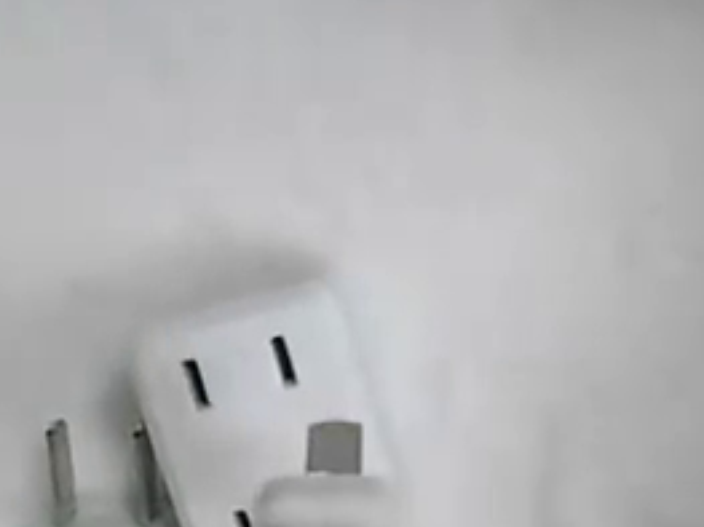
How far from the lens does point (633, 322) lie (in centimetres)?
16.7

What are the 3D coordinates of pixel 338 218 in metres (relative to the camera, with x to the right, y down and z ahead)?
(-0.002, -0.006, 0.165)

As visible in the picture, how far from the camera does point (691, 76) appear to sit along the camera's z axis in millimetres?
160

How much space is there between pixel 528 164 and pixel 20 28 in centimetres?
6.9

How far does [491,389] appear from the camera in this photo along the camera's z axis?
169 millimetres

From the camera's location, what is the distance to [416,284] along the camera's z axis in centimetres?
16.6

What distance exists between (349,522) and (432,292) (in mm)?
53

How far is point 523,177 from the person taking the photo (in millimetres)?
163

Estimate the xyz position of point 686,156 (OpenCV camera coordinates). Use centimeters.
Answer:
(4.4, -1.4, 16.2)

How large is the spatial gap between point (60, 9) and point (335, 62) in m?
0.036

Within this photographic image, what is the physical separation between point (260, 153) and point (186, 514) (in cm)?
4.9

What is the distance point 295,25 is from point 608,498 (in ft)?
0.258

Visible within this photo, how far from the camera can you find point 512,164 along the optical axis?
0.534ft

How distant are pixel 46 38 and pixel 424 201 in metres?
0.054

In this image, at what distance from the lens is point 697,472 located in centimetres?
17.1

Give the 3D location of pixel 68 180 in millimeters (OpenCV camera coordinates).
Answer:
(-38, -11, 166)

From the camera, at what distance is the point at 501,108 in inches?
6.36

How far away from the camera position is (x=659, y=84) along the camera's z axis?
0.160 meters
